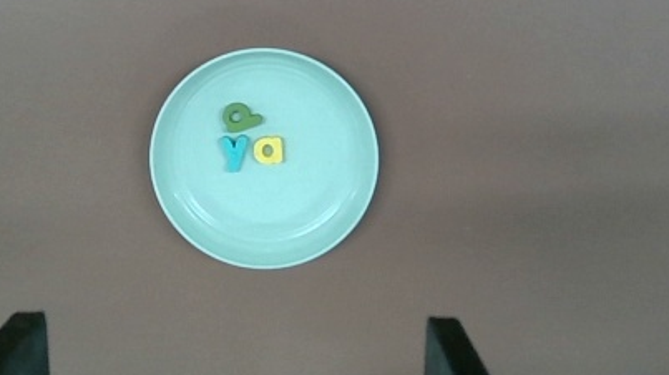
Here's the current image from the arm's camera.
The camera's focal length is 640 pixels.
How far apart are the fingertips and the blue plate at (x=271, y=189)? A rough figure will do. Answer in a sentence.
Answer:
The blue plate at (x=271, y=189) sits 17 inches from the gripper's fingertips.
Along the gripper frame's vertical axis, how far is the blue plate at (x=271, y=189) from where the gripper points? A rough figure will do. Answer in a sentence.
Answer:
The up/down move of the end effector in its own frame that lines it up with the blue plate at (x=271, y=189) is 3 inches down.
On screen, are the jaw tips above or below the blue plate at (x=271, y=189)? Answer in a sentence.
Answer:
The jaw tips appear below the blue plate at (x=271, y=189) in the 2D image.
